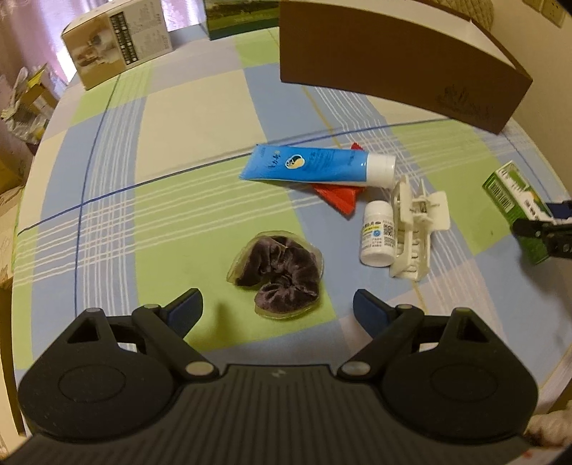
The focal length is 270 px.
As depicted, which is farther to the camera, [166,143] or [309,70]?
[309,70]

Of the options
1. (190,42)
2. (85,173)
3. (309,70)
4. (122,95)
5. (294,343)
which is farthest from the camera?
(190,42)

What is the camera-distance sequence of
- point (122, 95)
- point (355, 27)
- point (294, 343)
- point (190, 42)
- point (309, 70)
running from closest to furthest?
point (294, 343), point (355, 27), point (309, 70), point (122, 95), point (190, 42)

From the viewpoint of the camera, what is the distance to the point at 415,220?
0.576 feet

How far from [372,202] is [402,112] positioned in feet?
0.581

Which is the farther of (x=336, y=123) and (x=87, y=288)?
(x=336, y=123)

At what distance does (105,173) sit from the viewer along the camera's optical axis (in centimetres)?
25.6

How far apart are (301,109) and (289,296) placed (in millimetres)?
224

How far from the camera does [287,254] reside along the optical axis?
0.175 meters

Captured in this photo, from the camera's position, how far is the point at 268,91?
0.311 meters

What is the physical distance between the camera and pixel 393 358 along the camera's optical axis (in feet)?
0.216

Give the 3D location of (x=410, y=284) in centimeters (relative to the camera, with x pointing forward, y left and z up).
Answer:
(19.4, -10.6, -4.6)

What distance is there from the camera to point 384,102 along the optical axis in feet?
0.996

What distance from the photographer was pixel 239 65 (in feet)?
1.132

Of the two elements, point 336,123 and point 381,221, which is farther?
point 336,123

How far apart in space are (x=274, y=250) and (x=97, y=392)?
0.139m

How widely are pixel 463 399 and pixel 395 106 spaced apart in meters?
0.344

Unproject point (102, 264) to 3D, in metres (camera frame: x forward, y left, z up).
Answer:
(0.206, 0.163, -0.033)

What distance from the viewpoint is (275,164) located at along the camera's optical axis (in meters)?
0.245

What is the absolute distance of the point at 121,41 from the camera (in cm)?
31.2

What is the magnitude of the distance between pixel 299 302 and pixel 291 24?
0.947 feet

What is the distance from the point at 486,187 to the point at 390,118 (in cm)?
14.3

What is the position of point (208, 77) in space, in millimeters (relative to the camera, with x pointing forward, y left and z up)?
(332, 101, 217)
